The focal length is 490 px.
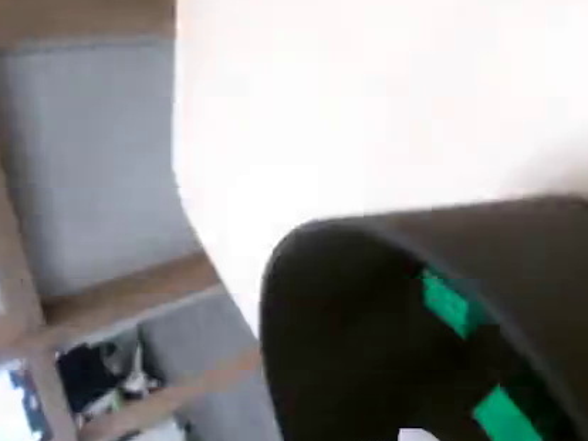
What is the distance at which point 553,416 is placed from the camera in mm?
181

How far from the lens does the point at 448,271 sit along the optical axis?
0.304 feet

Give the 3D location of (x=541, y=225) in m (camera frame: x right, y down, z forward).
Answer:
(0.060, 0.001, 0.122)

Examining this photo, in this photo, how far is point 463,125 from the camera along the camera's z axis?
20.0 centimetres

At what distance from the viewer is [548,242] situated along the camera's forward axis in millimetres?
114

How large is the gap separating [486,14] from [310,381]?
0.146 m

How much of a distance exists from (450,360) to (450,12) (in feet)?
0.457

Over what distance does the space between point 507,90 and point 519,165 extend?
27mm

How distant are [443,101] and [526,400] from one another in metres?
0.120

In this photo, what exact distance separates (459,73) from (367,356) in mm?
116

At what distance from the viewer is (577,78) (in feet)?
0.526

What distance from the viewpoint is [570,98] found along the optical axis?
163 mm

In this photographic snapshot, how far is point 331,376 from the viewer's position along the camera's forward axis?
7.53 inches

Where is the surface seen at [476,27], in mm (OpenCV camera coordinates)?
(65, -68, 187)

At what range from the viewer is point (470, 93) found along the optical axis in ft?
0.638

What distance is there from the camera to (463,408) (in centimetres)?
20.4

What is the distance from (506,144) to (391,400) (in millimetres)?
110

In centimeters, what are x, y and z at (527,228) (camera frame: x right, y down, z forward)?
(5.5, 0.2, 11.8)
